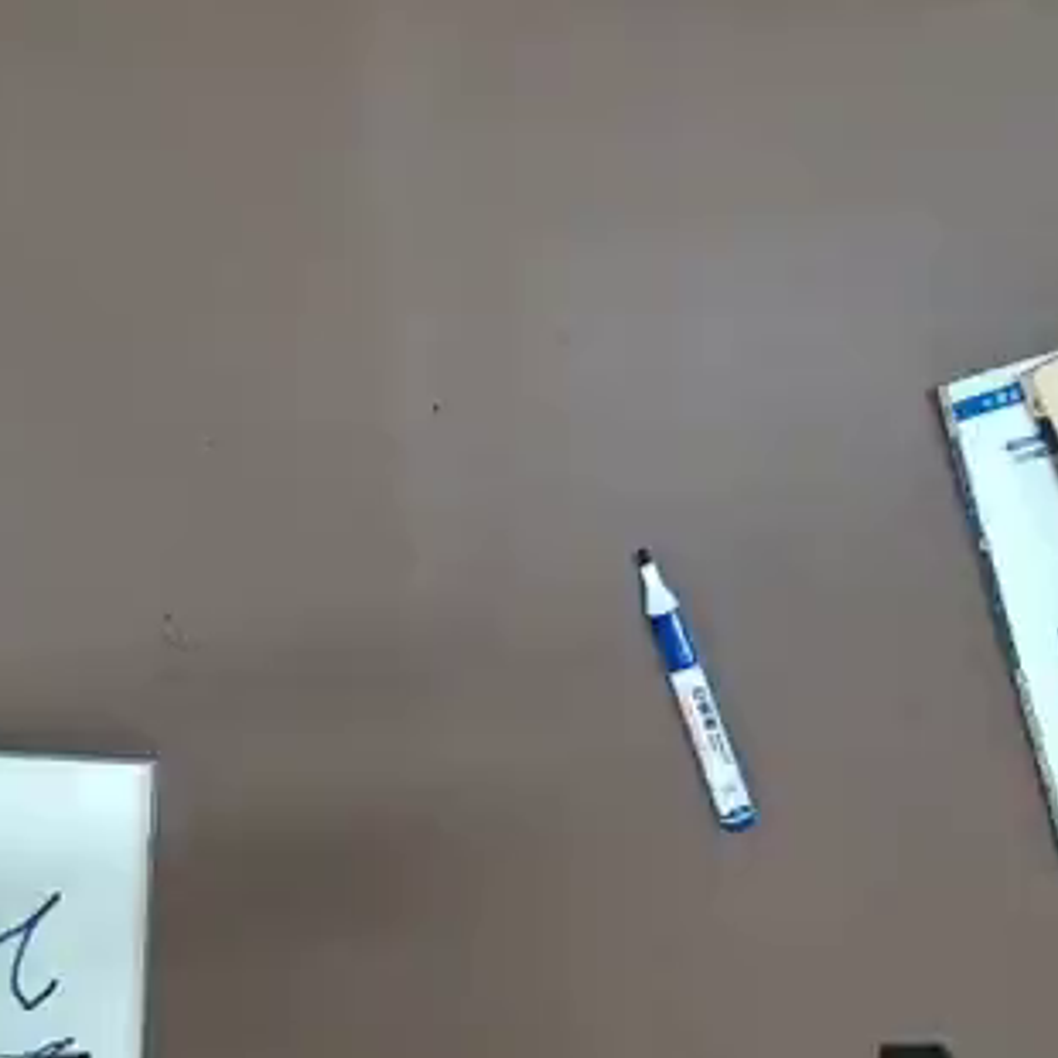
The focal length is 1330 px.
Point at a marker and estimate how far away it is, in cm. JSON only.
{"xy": [663, 619], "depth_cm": 60.9}
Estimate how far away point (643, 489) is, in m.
0.61
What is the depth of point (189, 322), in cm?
60.0
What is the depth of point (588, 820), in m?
0.62
